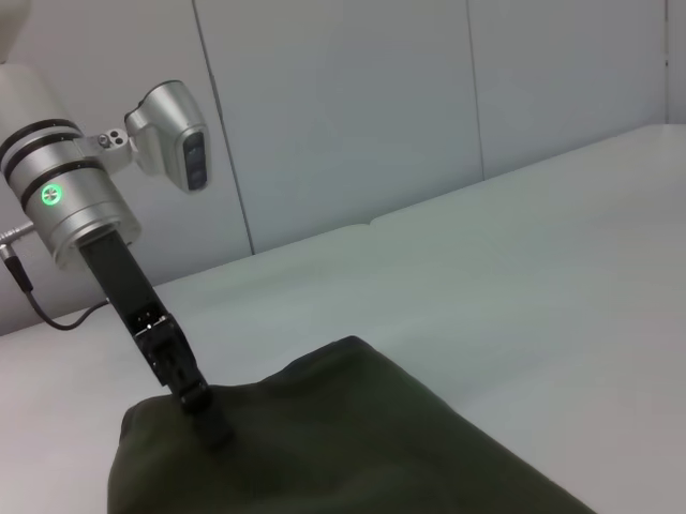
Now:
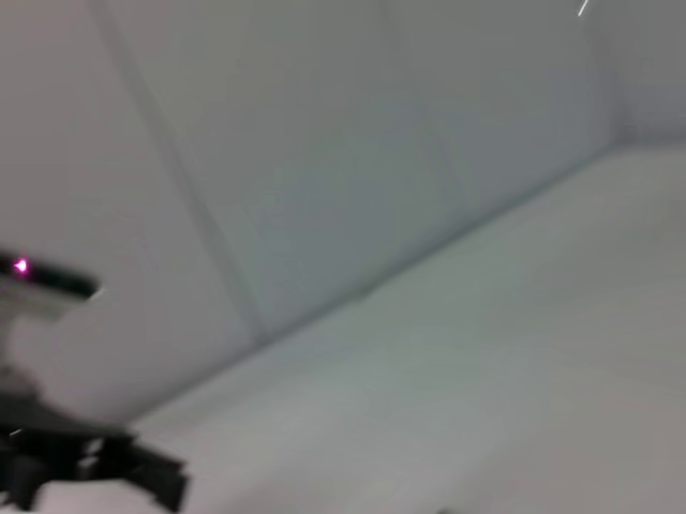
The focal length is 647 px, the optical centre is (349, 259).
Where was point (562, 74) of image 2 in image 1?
[630, 19]
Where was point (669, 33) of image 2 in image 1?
out of view
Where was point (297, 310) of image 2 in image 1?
[308, 207]
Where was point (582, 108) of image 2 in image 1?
[643, 61]
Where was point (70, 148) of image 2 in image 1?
out of view
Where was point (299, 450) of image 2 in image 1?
[292, 330]
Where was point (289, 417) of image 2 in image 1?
[286, 300]
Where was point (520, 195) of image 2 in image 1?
[560, 139]
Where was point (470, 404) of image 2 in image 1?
[483, 311]
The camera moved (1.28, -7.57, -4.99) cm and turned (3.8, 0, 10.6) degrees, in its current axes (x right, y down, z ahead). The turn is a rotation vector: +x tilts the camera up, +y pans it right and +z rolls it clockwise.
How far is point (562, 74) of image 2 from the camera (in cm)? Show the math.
In image 1: (630, 19)
Lens distortion: small
With the camera's turn undone = (630, 19) rotated by (-3.8, 0, -10.6) degrees = (579, 21)
Disparity in y = 21 - 74 = -53 px
Pixels from centre = 21 - 259 = -238 px
Depth = (focal length * move down - pixels from centre * move ahead) / disparity = (647 * (-7.57) - (-238) * (-4.99)) / (-53) = (-4897.79 - 1187.62) / (-53) = -6085.41 / (-53) = 114.8 cm
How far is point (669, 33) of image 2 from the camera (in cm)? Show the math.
In image 1: out of view, so can't triangulate
Depth by eye ~ 100.6 cm
